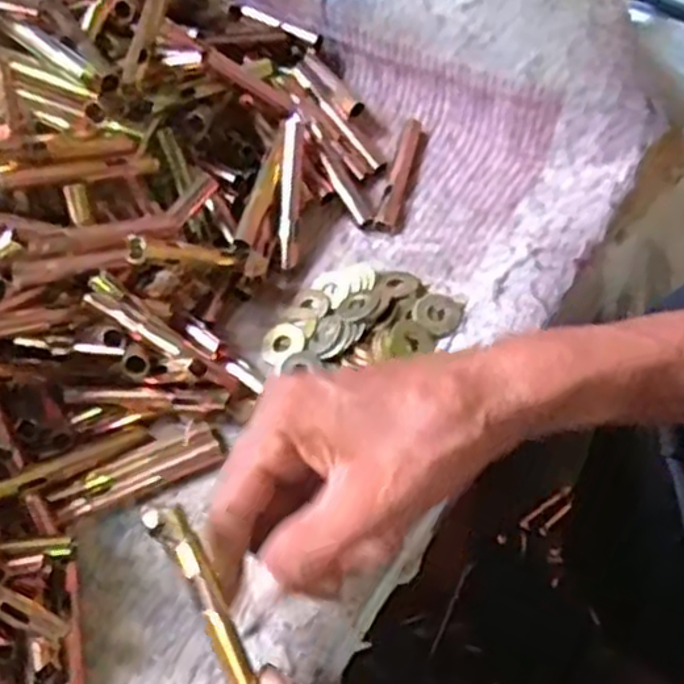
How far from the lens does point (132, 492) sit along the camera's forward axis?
0.431m

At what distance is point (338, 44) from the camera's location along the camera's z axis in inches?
23.13

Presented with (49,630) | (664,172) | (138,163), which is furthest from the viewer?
(664,172)

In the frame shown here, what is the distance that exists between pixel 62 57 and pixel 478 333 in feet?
0.832

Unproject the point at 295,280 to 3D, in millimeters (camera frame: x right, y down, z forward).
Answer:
(-26, -33, 509)

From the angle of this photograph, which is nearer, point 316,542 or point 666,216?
point 316,542

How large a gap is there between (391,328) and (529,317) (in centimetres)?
7.5

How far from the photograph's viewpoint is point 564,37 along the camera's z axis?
0.516m

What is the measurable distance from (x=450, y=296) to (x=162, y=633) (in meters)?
0.231

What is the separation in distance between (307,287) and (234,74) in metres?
0.126

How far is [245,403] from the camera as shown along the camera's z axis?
0.453 meters

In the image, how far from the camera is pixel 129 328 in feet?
1.428

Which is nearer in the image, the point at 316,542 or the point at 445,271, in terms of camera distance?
the point at 316,542

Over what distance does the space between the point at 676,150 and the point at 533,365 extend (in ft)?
1.144

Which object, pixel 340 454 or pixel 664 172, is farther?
pixel 664 172

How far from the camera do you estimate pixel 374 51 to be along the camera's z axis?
0.569 meters

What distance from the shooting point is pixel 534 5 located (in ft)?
1.689

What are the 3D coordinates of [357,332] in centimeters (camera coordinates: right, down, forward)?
(0.8, -0.4, 46.8)

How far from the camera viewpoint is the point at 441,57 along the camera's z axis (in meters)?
0.539

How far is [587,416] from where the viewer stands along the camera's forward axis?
331mm

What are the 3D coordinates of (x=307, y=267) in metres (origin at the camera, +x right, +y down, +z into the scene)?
(-0.019, -0.041, 0.513)

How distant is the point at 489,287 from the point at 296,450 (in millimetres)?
205

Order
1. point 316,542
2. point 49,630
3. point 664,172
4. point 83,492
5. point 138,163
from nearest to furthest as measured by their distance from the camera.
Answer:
point 316,542 → point 49,630 → point 83,492 → point 138,163 → point 664,172
